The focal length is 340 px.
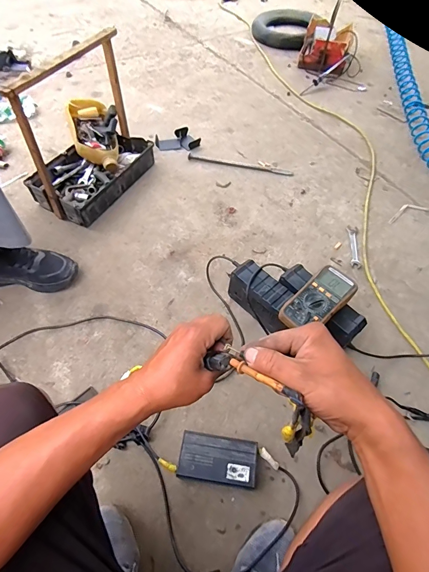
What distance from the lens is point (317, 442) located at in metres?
0.652

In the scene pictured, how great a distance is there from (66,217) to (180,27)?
3.812 ft

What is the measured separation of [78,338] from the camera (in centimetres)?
76.7

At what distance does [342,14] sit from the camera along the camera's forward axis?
5.006 feet

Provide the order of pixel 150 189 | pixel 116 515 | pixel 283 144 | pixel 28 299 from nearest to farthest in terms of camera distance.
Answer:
pixel 116 515, pixel 28 299, pixel 150 189, pixel 283 144

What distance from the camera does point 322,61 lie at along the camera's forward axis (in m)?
1.288

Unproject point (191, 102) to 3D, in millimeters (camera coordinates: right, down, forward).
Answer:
(-83, -666, 1227)

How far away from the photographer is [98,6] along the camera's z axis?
62.85 inches

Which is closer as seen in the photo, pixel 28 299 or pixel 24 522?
pixel 24 522

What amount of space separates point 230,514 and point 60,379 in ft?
1.409

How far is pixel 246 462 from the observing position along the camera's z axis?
0.600 metres

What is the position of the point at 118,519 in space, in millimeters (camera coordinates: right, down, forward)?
(-162, 394, 569)

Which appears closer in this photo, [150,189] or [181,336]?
[181,336]

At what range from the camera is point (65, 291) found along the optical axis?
0.825 m

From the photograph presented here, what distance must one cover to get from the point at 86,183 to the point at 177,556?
912mm

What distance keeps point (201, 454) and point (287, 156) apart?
2.962 feet

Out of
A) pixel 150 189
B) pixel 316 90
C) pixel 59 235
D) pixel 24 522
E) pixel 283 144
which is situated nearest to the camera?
pixel 24 522

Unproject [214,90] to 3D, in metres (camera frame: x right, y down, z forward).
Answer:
(0.001, -0.733, 1.265)

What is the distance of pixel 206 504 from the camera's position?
0.613m

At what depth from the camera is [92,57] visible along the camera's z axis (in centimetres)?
134.8

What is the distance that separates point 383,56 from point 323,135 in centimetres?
56.1

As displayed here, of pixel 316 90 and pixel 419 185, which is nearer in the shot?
pixel 419 185

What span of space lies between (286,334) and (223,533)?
0.464 m
